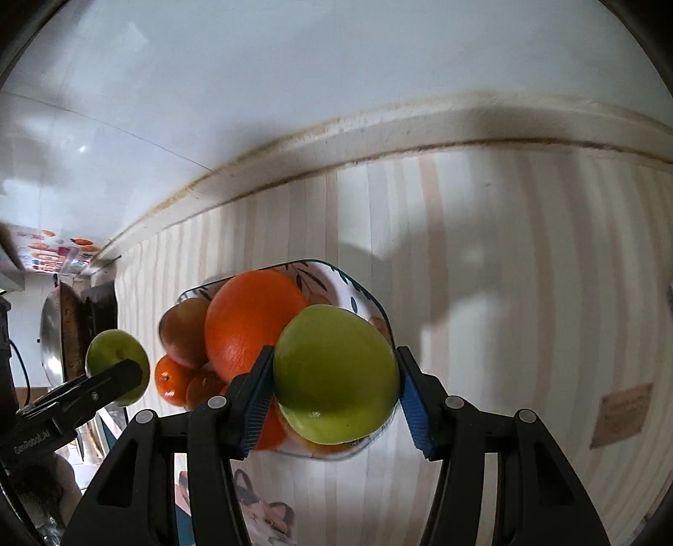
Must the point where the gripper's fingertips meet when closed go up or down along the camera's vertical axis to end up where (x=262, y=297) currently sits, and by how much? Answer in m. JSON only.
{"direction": "up", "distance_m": 0.029}

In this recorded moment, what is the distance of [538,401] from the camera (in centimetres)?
13.0

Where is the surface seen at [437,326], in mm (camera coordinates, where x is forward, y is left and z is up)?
(171, -71, -28)

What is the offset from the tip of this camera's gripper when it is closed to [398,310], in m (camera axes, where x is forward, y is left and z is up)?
(0.054, -0.044, 0.019)

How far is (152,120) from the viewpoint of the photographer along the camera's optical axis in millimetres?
133

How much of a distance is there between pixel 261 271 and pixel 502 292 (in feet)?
0.547

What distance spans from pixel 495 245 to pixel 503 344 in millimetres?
68

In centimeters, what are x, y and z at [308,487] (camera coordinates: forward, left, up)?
(20.1, 2.7, -20.1)

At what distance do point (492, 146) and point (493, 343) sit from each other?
0.151 m

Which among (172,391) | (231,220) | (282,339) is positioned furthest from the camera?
(231,220)

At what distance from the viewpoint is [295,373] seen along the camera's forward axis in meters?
0.085

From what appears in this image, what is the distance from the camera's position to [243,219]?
26.1 centimetres

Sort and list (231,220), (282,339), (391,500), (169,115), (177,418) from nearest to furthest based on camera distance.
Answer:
(177,418) < (282,339) < (169,115) < (391,500) < (231,220)

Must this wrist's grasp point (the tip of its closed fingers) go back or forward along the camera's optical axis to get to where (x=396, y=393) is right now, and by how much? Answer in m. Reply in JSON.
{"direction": "back", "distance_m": 0.041}

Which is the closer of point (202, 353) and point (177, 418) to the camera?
point (177, 418)

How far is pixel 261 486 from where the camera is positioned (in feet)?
0.740

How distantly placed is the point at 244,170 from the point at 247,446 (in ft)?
0.747

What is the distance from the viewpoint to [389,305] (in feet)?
0.613

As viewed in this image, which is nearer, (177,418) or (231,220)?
(177,418)

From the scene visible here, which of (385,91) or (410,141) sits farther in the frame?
(410,141)

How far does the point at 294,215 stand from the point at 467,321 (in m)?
0.170

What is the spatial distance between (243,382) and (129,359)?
0.106 m

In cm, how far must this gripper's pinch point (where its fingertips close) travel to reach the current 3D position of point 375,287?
7.8

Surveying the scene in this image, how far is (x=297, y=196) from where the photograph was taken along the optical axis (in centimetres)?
23.2

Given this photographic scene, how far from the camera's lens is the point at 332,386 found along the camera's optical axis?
0.079 meters

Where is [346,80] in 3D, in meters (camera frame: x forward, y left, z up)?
(0.128, -0.007, 0.131)

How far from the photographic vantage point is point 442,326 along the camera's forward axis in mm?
169
